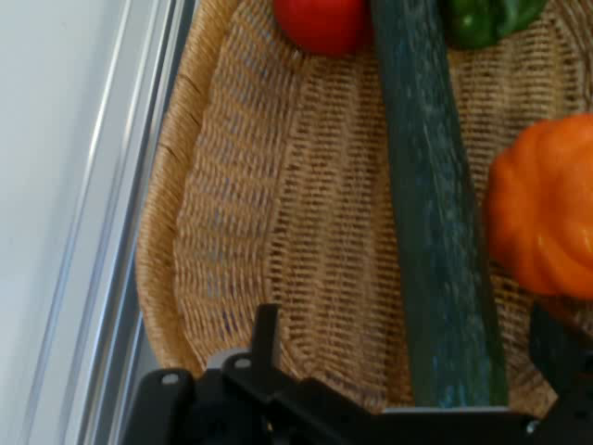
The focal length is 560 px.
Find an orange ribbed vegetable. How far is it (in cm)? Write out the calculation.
Pixel: (538, 204)
Endpoints: (538, 123), (538, 292)
Span in the image = 292 - 123 = 169 px
Physical span: about 7.7 cm
Distance from the camera = focal length * physical span / span in the image = 560 * 7.7 / 169 = 25.5 cm
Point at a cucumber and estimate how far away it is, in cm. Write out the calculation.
Pixel: (451, 320)
Endpoints: (394, 207), (475, 198)
Span in the image = sqrt((475 - 394)^2 + (207 - 198)^2) = 81 px
Physical span: about 3.6 cm
Distance from the camera = focal length * physical span / span in the image = 560 * 3.6 / 81 = 24.9 cm
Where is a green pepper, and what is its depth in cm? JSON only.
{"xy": [476, 23], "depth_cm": 31.2}
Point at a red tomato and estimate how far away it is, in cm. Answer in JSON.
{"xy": [324, 27], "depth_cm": 32.3}
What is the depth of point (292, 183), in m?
0.36
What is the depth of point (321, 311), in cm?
32.7
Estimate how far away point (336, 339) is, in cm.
31.9
